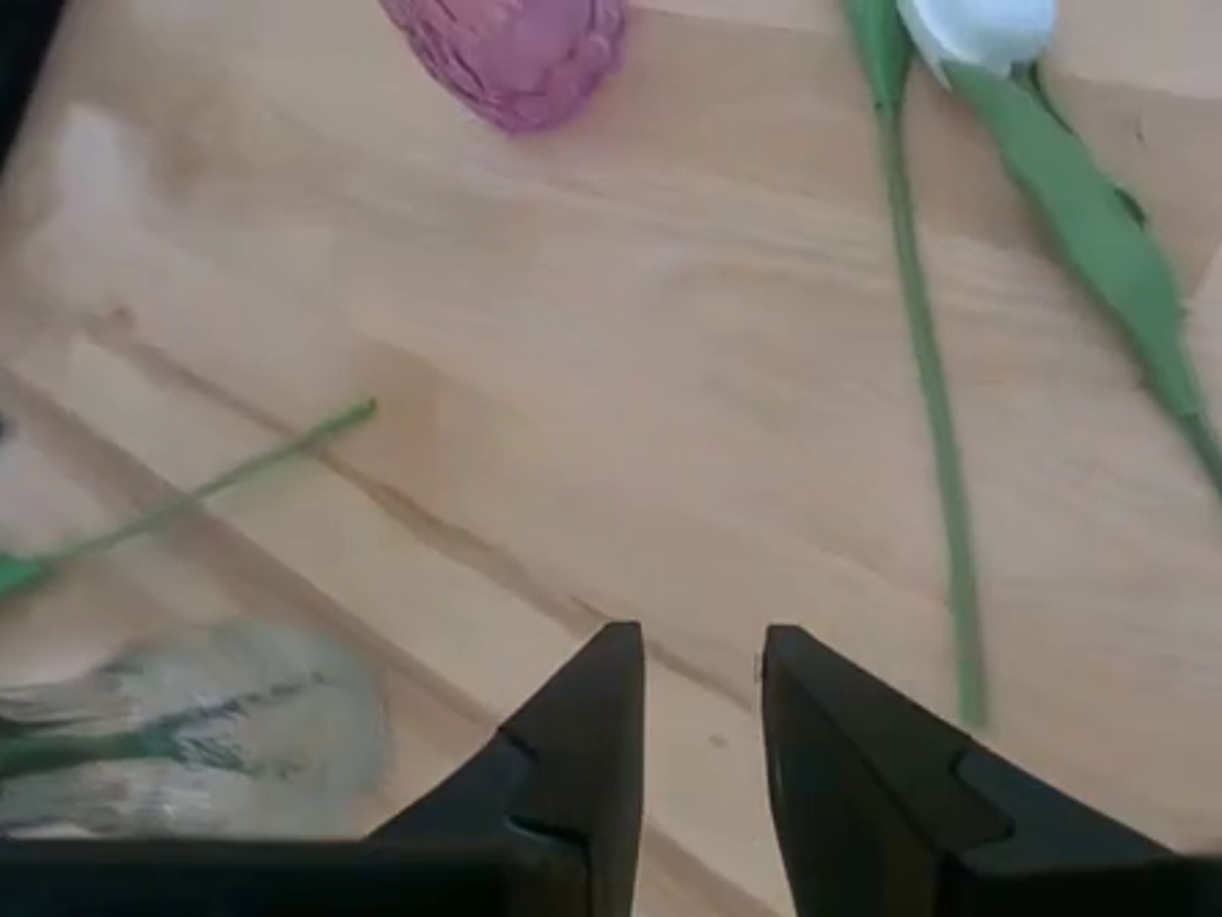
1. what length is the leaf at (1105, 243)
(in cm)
Around 9 cm.
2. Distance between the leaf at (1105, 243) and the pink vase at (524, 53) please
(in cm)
Around 18 cm.
